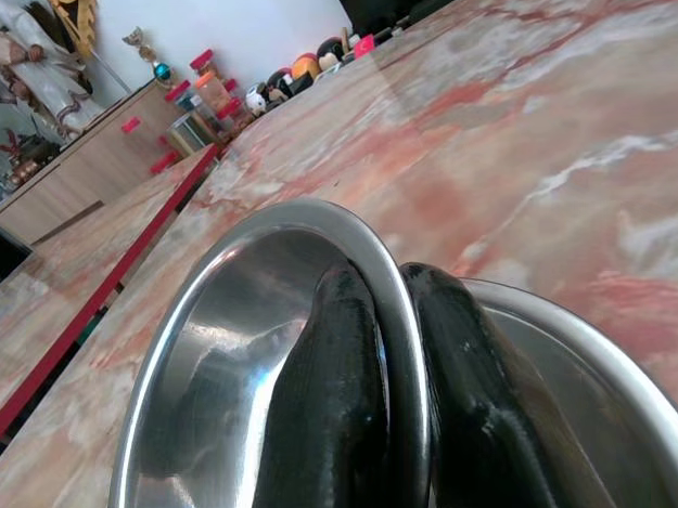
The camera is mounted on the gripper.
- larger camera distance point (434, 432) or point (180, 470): point (180, 470)
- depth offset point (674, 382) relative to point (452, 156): -189 mm
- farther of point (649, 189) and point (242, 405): point (649, 189)
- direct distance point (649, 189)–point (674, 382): 105 mm
